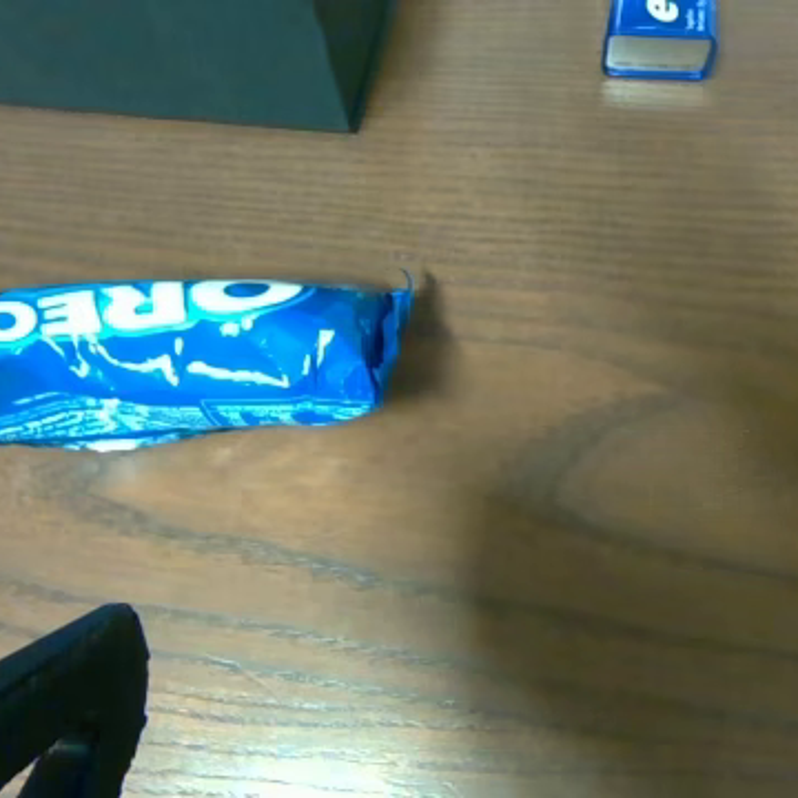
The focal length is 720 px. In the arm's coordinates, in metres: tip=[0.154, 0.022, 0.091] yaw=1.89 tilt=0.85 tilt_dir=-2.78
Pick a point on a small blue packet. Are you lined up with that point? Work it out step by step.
Small blue packet: pixel (659, 45)
Where the gripper would land if lowered straight down: (504, 687)
Offset right in the image ≈ 0.056 m
Offset up in the image ≈ 0.208 m
Image right, in the arm's axes = (cos(yaw), sin(yaw)) = (cos(1.89), sin(1.89)) = (-0.314, 0.949)
Image up, in the arm's axes = (-sin(yaw), cos(yaw)) = (-0.949, -0.314)
Move = offset right × image right + offset up × image up = 0.056 × (-0.314, 0.949) + 0.208 × (-0.949, -0.314) = (-0.215, -0.012) m
Target = tip + move = (0.154, 0.022) + (-0.215, -0.012) = (-0.061, 0.010) m
Length of the move = √((-0.215)² + (-0.012)²) = 0.215 m
Lined up (within 0.02 m)? 0.215 ≥ 0.02, so no
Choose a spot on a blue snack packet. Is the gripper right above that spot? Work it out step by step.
Blue snack packet: pixel (103, 366)
Where the gripper would land if lowered straight down: (504, 687)
Offset right in the image ≈ -0.101 m
Offset up in the image ≈ 0.073 m
Image right, in the arm's axes = (cos(yaw), sin(yaw)) = (cos(1.89), sin(1.89)) = (-0.314, 0.949)
Image up, in the arm's axes = (-sin(yaw), cos(yaw)) = (-0.949, -0.314)
Move = offset right × image right + offset up × image up = -0.101 × (-0.314, 0.949) + 0.073 × (-0.949, -0.314) = (-0.038, -0.119) m
Target = tip + move = (0.154, 0.022) + (-0.038, -0.119) = (0.116, -0.097) m
Length of the move = √((-0.038)² + (-0.119)²) = 0.125 m
Lined up (within 0.02 m)? 0.125 ≥ 0.02, so no
